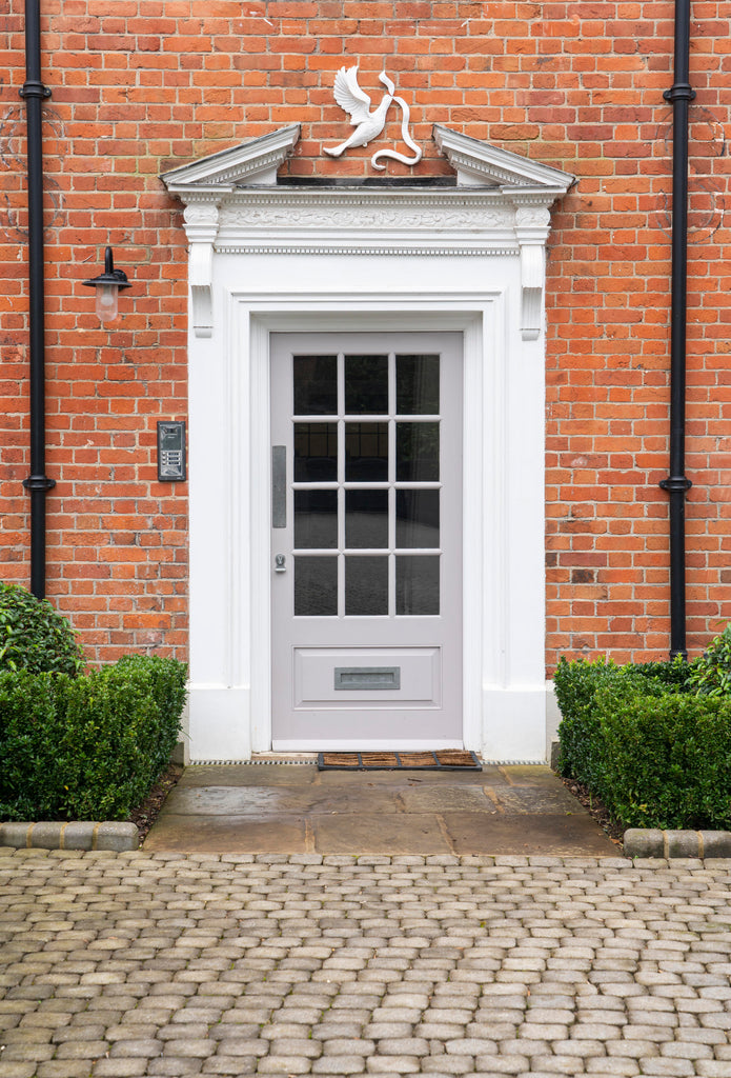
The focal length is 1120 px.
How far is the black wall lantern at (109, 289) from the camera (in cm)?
593.8
